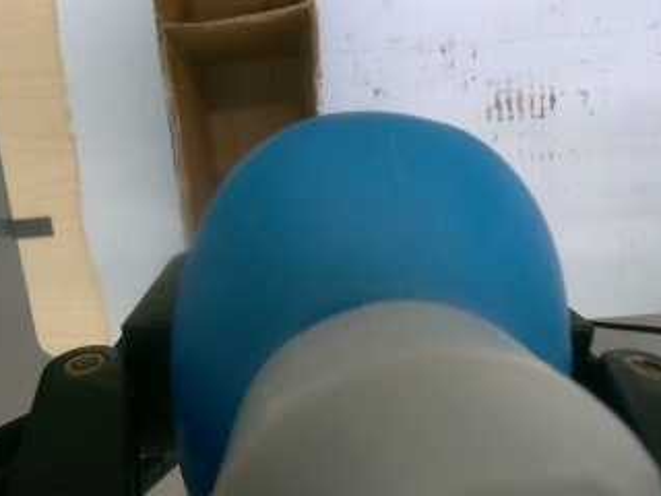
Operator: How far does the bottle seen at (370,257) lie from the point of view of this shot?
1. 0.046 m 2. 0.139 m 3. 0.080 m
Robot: 3
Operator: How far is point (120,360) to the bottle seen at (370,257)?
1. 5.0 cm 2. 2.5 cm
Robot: 1
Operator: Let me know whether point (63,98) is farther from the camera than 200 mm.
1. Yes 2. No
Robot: 1
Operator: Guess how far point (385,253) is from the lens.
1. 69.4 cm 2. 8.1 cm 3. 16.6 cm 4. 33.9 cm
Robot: 2
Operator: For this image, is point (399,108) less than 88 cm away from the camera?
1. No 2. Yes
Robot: 2
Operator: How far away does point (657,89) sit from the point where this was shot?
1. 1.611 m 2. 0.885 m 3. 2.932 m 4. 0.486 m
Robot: 4
